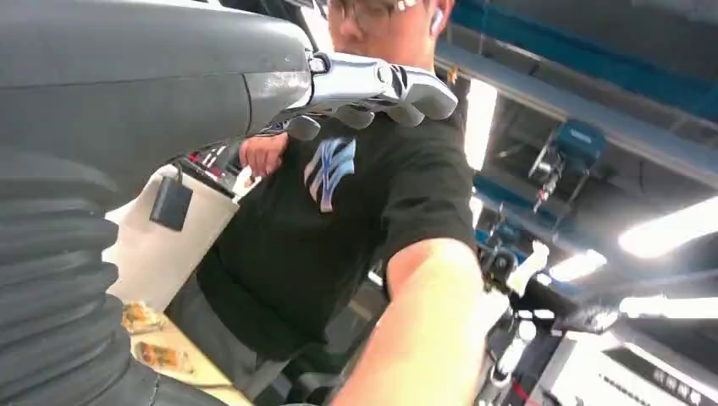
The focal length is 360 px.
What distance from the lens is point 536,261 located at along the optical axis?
2.06 meters

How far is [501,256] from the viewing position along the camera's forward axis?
2244 millimetres
